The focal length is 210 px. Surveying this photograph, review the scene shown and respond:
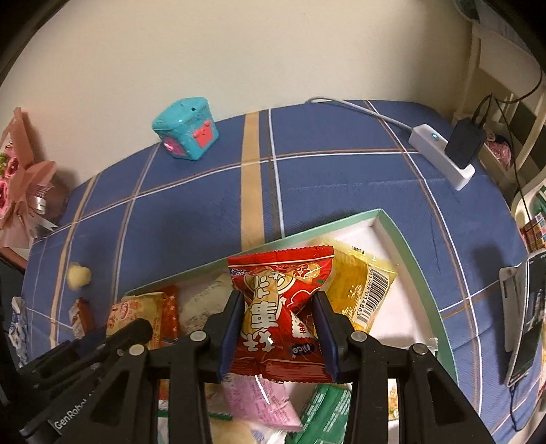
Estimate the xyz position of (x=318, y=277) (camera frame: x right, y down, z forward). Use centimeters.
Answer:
(2.6, 3.2, 11.6)

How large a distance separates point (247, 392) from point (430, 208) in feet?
0.901

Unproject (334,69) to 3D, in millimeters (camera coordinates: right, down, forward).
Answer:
(110, -285, 303)

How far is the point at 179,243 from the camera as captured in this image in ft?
0.784

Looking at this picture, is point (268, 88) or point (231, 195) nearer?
point (231, 195)

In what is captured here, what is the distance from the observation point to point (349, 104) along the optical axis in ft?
1.082

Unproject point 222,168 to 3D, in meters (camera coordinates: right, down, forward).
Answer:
(-0.073, -0.078, 0.292)

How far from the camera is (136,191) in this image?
31.0 cm

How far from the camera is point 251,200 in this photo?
9.88 inches

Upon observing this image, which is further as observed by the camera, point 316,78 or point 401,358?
point 316,78

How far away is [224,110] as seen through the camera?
36.3 centimetres

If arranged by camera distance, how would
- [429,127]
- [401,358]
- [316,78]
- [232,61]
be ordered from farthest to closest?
[316,78] → [232,61] → [429,127] → [401,358]

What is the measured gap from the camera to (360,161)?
0.261 metres

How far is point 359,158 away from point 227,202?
185 mm

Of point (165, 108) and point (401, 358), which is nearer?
point (401, 358)

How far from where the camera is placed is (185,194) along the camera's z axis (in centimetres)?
27.9

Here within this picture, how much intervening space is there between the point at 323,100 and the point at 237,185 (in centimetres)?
25.3

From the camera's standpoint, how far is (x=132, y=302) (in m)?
0.129

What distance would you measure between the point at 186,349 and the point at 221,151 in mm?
303

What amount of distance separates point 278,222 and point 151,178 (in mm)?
245

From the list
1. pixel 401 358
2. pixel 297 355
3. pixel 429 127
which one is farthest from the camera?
pixel 429 127

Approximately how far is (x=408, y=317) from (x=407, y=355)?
0.128 meters

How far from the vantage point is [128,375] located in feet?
0.151
